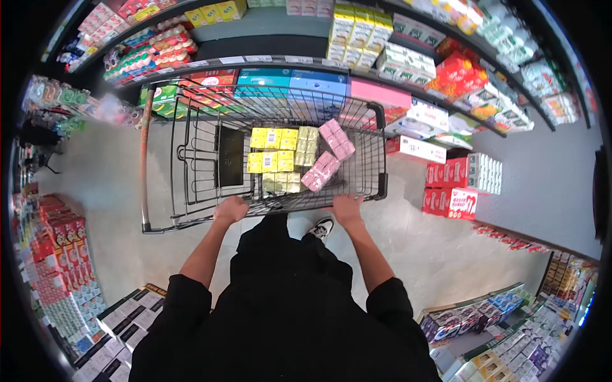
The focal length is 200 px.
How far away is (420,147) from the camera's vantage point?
99.7 cm

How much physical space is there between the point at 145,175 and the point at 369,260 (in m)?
0.620

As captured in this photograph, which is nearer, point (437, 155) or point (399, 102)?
point (399, 102)

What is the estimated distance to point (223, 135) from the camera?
2.129 feet

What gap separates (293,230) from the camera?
3.880ft

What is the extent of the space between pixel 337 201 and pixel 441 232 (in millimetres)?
1263

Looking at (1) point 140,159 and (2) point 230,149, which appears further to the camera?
(2) point 230,149

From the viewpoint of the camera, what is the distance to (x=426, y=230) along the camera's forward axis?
1269 mm

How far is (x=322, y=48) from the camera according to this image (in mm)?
518

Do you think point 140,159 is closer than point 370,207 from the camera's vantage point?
Yes

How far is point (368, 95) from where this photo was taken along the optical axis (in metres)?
0.690

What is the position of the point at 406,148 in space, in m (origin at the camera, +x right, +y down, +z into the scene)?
(0.556, -0.257, 0.995)

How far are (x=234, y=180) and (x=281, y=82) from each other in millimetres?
499

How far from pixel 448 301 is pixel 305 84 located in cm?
210.6

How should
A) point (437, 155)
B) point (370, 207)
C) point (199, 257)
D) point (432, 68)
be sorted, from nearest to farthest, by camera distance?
point (199, 257)
point (432, 68)
point (437, 155)
point (370, 207)

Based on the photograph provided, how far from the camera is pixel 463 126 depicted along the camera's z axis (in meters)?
0.781

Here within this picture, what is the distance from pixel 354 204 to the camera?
0.535 m

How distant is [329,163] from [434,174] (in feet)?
2.869

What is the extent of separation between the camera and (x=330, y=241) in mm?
1223

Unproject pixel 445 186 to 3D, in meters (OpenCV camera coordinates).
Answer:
(0.850, -0.051, 1.000)

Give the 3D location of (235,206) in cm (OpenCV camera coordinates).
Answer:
(-19.3, 3.3, 49.8)

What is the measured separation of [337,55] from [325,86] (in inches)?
13.02

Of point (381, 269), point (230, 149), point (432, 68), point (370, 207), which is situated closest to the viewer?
point (381, 269)
